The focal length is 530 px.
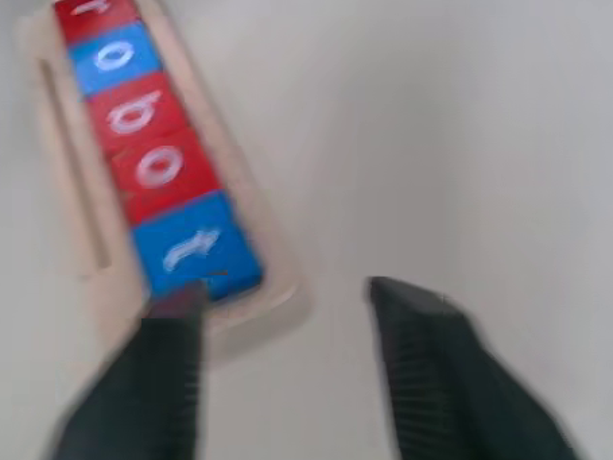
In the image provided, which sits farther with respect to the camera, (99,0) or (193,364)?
(99,0)

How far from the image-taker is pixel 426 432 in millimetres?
72

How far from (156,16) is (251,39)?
4.0 cm

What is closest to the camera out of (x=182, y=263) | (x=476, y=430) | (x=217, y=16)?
(x=476, y=430)

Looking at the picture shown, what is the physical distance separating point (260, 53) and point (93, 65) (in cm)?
6.2

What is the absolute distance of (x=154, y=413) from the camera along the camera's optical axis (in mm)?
62

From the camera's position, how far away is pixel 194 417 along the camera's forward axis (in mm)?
71

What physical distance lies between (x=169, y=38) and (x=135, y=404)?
0.17 metres

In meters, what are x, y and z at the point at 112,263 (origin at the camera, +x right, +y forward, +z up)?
(-0.060, 0.160, -0.010)

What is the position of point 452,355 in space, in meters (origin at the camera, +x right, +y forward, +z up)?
(0.019, 0.070, -0.016)

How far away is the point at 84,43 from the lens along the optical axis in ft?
0.66

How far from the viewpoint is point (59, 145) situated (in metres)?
0.18

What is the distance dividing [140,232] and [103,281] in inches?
0.76

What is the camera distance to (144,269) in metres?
0.15

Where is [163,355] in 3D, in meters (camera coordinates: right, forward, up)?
(-0.019, 0.070, -0.017)

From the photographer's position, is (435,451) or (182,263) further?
(182,263)

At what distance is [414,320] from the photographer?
0.08m

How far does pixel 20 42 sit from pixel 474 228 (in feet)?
0.63

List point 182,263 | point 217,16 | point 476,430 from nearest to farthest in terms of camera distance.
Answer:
point 476,430 → point 182,263 → point 217,16

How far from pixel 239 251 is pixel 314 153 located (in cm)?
4.6

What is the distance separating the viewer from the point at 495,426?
0.06m

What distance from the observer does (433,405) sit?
0.231ft

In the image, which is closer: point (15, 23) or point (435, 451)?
point (435, 451)
